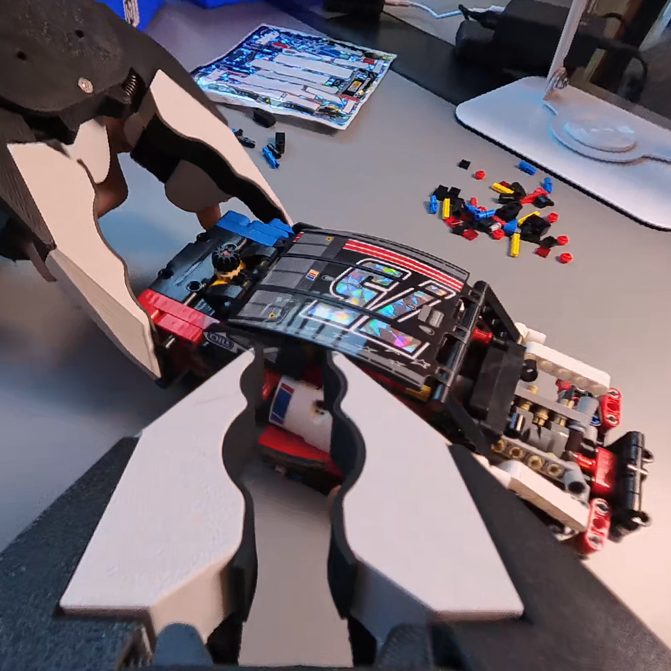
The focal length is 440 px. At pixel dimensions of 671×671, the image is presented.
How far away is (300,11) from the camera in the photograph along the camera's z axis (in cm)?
59.9

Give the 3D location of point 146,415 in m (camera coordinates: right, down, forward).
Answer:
(-0.096, 0.042, 0.211)

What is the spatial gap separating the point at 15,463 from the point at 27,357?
0.204 feet

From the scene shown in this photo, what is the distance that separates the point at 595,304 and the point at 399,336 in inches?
8.01

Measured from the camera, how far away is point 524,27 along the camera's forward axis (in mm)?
516

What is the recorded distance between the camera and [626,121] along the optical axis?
48.9 cm

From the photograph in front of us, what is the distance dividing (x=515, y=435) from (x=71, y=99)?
0.227m

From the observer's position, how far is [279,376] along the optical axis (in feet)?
0.600

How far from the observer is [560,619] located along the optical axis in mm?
60

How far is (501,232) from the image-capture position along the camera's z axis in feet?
1.131

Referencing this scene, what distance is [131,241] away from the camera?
11.51 inches

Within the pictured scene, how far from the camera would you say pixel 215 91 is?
1.391ft

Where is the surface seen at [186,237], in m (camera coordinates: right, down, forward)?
(-0.103, -0.063, 0.302)

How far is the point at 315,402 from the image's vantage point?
7.07 inches

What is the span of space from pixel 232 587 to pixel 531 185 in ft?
1.349

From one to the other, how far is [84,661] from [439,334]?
0.152 meters

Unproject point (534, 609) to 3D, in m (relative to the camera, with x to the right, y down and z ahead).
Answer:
(0.028, 0.040, 0.061)
